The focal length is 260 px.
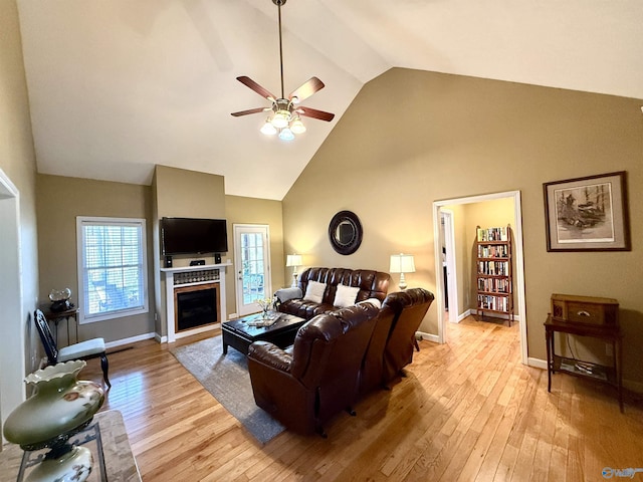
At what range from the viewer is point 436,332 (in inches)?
158

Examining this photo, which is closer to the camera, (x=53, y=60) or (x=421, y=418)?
(x=421, y=418)

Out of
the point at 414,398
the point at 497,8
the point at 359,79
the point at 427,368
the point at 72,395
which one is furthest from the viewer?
the point at 359,79

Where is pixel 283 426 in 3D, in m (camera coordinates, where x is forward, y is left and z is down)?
(2.27, 0.33, 1.63)

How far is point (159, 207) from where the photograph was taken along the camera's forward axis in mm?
4449

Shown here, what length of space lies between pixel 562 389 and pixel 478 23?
3.67 metres

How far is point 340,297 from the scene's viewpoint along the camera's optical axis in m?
4.47

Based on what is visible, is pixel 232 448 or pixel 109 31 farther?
pixel 109 31

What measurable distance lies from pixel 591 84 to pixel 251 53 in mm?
3808

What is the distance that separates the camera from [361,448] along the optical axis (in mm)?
2002

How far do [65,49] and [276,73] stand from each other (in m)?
2.35

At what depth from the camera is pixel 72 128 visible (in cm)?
348

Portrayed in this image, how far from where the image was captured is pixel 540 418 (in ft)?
7.49

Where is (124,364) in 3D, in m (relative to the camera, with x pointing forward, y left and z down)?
(3.64, 2.78, 1.73)

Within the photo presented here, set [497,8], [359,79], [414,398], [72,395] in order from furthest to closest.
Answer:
[359,79] → [414,398] → [497,8] → [72,395]

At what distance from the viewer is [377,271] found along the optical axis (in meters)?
4.61

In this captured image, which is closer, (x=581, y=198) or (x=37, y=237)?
(x=581, y=198)

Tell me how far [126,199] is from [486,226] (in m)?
6.75

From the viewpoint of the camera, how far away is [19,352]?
215cm

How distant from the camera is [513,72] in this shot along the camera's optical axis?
2.92 m

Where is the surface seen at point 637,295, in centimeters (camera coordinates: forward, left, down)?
(259, -316, 55)

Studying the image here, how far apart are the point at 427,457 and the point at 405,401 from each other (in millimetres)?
661

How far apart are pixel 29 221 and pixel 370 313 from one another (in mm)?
4024
